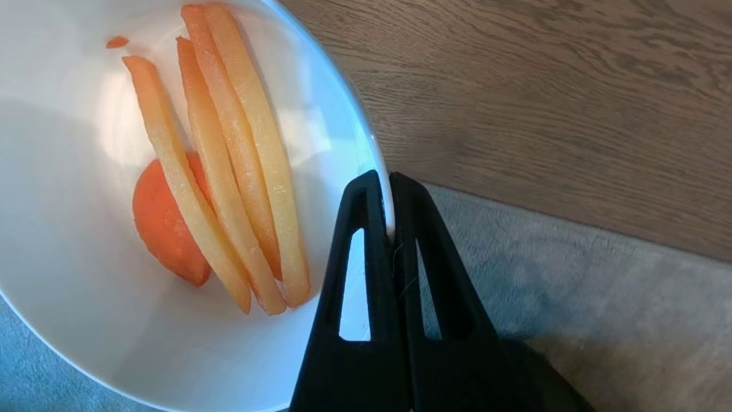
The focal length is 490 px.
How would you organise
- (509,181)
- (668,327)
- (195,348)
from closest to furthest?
(195,348) < (509,181) < (668,327)

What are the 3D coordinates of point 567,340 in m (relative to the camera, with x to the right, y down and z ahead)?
(0.319, 0.213, 0.784)

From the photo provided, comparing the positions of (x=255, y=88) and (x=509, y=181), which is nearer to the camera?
(x=255, y=88)

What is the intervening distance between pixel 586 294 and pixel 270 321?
2.302ft

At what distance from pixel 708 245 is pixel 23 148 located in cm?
83.0

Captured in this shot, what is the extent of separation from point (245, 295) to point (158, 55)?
0.077 meters

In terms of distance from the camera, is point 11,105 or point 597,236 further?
point 597,236

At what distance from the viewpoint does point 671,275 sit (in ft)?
2.415

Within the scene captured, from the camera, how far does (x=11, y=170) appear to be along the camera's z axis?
0.132m

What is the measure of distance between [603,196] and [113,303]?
659mm

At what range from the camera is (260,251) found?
0.142 m

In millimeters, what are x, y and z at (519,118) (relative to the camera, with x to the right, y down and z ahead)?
(190, -109, 615)

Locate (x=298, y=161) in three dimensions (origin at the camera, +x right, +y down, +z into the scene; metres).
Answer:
(-0.020, -0.013, 0.148)

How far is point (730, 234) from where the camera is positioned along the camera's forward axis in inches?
27.90

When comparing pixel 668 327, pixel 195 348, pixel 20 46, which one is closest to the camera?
pixel 20 46

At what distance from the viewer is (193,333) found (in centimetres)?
14.9

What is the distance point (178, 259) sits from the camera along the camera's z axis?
15.5 cm

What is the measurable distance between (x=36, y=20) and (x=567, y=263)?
28.34 inches

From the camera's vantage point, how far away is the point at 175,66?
5.72 inches

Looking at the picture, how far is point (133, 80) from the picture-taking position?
143mm

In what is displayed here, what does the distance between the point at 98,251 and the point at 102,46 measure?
0.062 meters

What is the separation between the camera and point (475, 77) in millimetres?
589

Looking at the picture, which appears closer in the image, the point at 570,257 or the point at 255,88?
the point at 255,88
